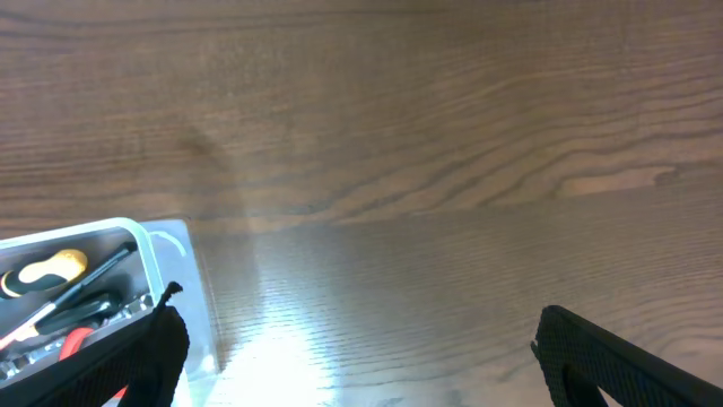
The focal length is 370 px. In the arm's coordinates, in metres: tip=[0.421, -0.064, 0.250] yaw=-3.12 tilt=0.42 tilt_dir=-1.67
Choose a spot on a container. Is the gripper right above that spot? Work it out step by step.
Container: at (162, 265)
Where the gripper would land: (345, 235)
Offset right in the picture ≈ -0.176 m
Offset up in the picture ≈ -0.029 m
Picture right, in the arm's axes = (cos(yaw), sin(yaw)) = (cos(-3.12), sin(-3.12)) = (-1.000, -0.022)
Picture up, in the arm's axes = (-sin(yaw), cos(yaw)) = (0.022, -1.000)
Move = offset right × picture right + offset up × picture up = -0.176 × (-1.000, -0.022) + (-0.029) × (0.022, -1.000) = (0.175, 0.033) m
New position = tip + move = (0.421, -0.064) + (0.175, 0.033) = (0.596, -0.031) m
Length of the move = √(0.175² + 0.033²) = 0.178 m
Lined up (within 0.02 m)? 0.178 ≥ 0.02, so no
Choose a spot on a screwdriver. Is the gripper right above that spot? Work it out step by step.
Screwdriver: at (38, 276)
Where the gripper would land: (345, 235)
Offset right in the picture ≈ -0.266 m
Offset up in the picture ≈ -0.032 m
Picture right, in the arm's axes = (cos(yaw), sin(yaw)) = (cos(-3.12), sin(-3.12)) = (-1.000, -0.022)
Picture up, in the arm's axes = (-sin(yaw), cos(yaw)) = (0.022, -1.000)
Move = offset right × picture right + offset up × picture up = -0.266 × (-1.000, -0.022) + (-0.032) × (0.022, -1.000) = (0.265, 0.038) m
New position = tip + move = (0.421, -0.064) + (0.265, 0.038) = (0.686, -0.026) m
Length of the move = √(0.265² + 0.038²) = 0.268 m
Lined up (within 0.02 m)? 0.268 ≥ 0.02, so no
